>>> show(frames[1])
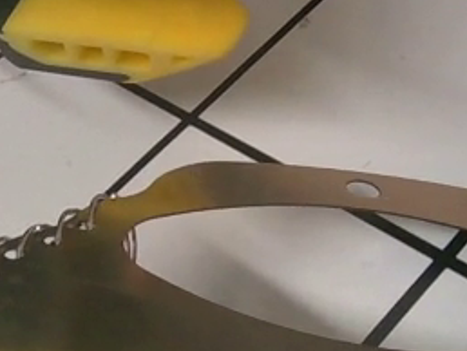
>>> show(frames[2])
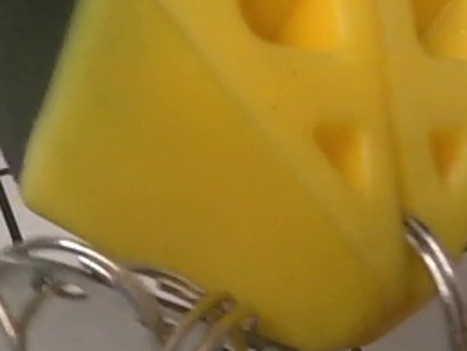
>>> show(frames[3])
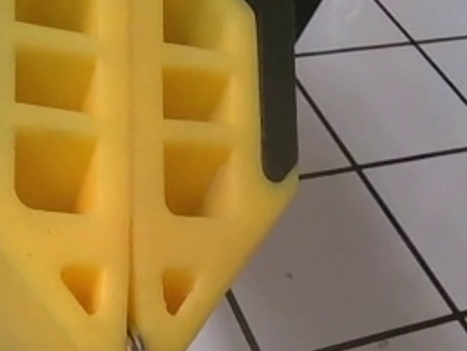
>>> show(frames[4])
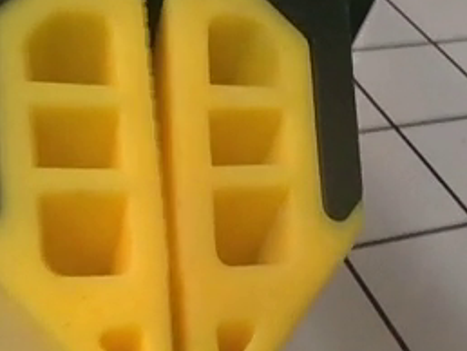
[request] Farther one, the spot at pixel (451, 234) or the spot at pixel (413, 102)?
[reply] the spot at pixel (413, 102)
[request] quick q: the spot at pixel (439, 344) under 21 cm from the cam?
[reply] no
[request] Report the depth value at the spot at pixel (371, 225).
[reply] approx. 43.7 cm
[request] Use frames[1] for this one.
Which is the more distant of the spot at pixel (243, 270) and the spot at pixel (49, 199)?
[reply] the spot at pixel (49, 199)
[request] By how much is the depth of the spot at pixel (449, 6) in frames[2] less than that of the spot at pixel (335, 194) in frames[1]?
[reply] 13.3 cm
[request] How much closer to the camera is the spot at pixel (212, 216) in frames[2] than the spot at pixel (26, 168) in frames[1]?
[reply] 18.7 cm
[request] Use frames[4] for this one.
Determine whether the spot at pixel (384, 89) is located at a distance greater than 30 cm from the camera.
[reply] yes
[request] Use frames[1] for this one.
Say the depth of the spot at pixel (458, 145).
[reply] approx. 21.5 cm
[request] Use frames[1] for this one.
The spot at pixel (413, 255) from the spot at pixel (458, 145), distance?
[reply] approx. 4.1 cm
